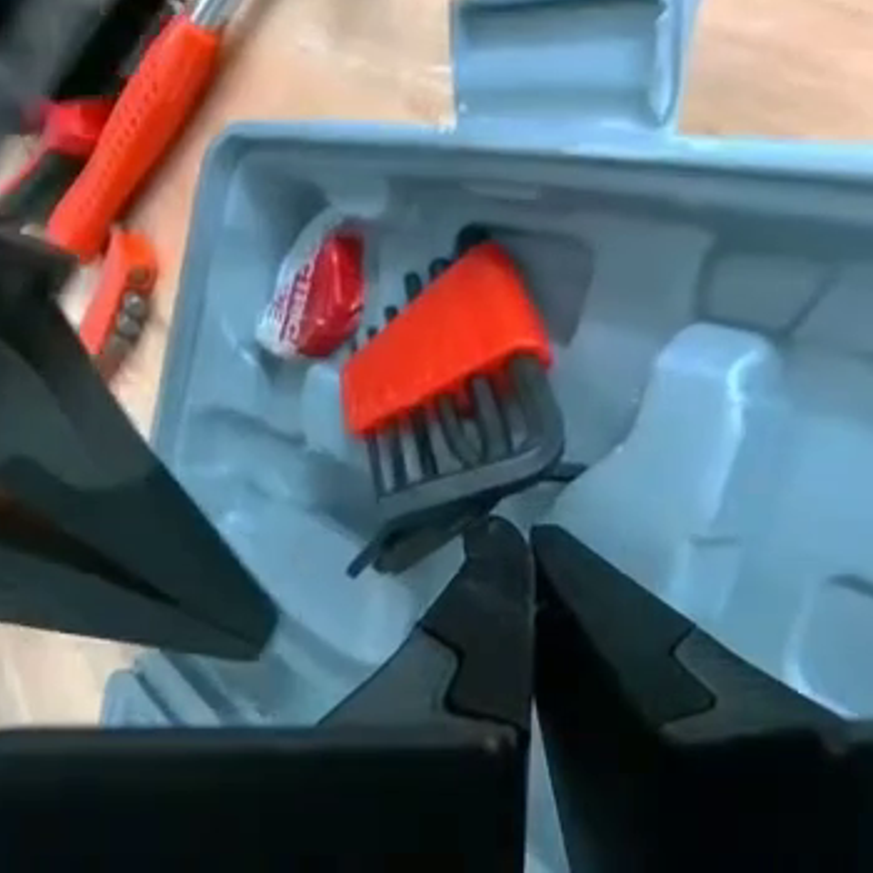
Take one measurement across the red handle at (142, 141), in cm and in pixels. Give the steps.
Real span ≈ 1.8 cm
Edges: (109, 121), (162, 154)
Span in pixels = √((162 − 109)² + (154 − 121)²) = 62 px
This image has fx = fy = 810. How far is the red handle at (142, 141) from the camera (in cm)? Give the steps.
Depth = focal length × real span / span in pixels = 810 × 1.8 / 62 = 23.5 cm
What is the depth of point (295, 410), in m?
0.159
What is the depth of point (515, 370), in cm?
11.7
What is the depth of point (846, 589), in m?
0.098
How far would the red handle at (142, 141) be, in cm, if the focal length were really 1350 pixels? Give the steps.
Depth = focal length × real span / span in pixels = 1350 × 1.8 / 62 = 39.2 cm
